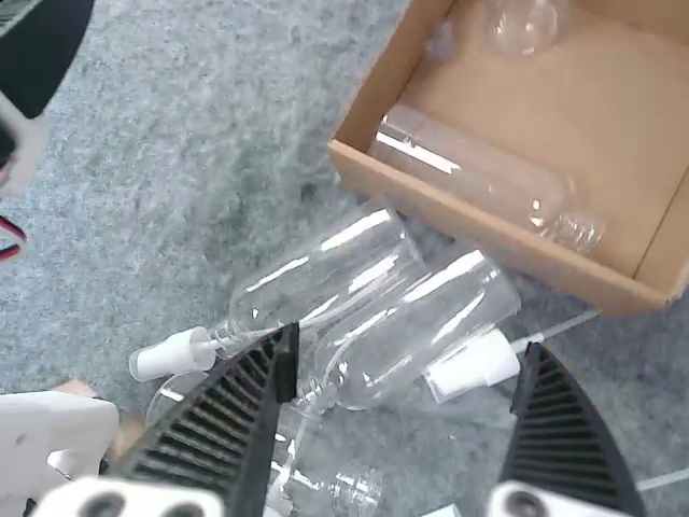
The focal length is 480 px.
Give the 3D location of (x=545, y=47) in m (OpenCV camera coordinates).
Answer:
(0.108, -0.120, 0.277)

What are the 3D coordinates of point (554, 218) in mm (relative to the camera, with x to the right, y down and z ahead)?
(107, -22, 259)

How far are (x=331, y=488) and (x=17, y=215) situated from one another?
0.291 metres

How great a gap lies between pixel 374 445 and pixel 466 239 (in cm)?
11.5

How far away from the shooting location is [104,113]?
36.3 centimetres

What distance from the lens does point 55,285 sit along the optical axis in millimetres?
326

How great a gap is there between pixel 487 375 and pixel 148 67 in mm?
328

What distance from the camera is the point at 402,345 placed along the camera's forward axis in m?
0.251

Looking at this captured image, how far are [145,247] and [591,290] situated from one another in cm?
26.7

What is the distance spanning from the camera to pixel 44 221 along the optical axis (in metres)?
0.341

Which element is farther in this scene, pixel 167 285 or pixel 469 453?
pixel 167 285

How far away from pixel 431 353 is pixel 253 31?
0.271m

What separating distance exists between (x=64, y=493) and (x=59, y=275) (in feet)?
0.985

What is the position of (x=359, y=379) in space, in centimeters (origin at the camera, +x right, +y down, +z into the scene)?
(0.2, 6.3, 25.3)

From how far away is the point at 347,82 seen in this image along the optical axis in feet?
1.094

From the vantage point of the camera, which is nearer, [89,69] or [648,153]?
[648,153]

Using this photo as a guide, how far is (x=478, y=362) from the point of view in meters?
0.239

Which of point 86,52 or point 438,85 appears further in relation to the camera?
point 86,52

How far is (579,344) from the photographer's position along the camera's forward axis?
236 millimetres

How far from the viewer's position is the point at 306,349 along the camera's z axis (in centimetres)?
26.6

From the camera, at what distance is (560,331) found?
240 mm
